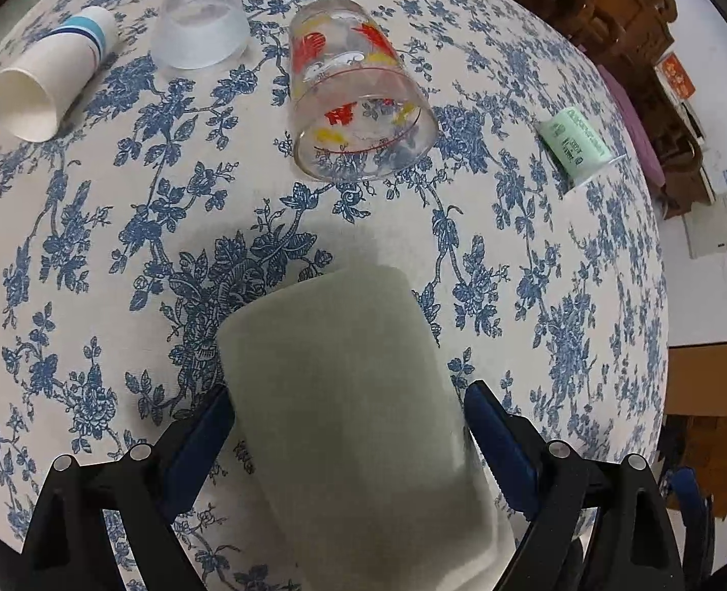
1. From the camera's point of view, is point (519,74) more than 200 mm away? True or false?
true
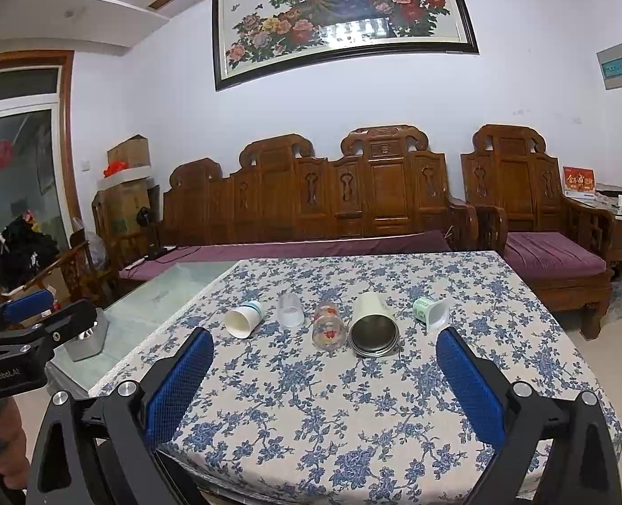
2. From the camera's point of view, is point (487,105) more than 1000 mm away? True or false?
true
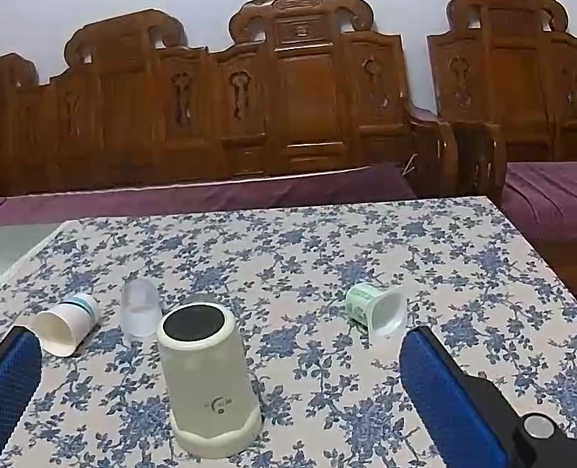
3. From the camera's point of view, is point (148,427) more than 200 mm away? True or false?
true
